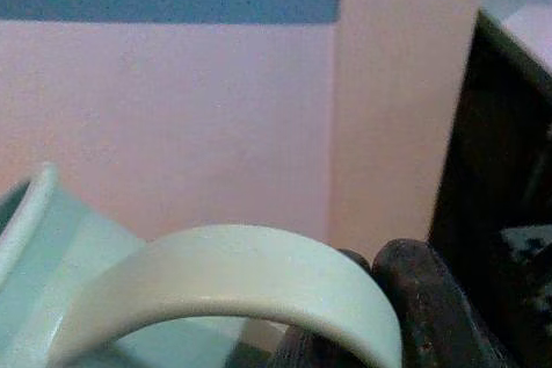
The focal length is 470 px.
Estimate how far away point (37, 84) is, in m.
0.364
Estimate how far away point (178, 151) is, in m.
0.402
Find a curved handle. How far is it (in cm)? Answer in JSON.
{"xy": [223, 269], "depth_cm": 6.1}
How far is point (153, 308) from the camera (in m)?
0.061
